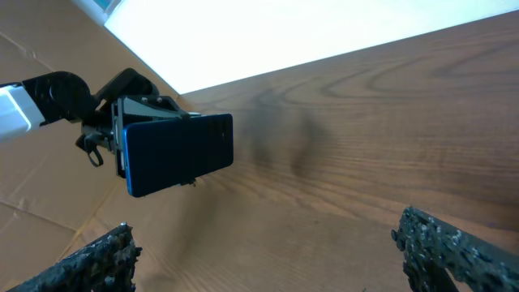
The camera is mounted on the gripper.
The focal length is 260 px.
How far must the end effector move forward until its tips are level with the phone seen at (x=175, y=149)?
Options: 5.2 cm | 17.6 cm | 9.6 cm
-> 17.6 cm
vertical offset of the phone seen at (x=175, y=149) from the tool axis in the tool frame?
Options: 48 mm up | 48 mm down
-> 48 mm down
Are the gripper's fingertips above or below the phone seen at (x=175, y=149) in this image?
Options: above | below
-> below
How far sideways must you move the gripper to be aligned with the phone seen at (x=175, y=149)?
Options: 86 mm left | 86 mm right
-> 86 mm left
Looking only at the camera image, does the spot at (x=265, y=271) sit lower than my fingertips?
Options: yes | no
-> yes
